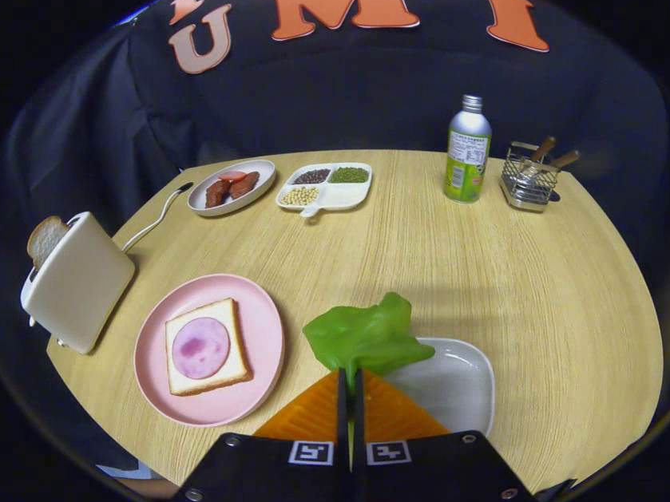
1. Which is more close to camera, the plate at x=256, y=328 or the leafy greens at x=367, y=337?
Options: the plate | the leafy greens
the leafy greens
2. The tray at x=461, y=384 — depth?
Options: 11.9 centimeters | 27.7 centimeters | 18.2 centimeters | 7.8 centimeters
18.2 centimeters
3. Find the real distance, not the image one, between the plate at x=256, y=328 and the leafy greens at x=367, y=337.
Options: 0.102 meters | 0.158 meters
0.158 meters
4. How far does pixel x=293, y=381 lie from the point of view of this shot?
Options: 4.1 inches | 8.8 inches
8.8 inches
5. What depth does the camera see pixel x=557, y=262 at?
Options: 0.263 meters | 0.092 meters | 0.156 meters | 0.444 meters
0.263 meters
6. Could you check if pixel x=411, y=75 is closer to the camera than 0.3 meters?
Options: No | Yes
No
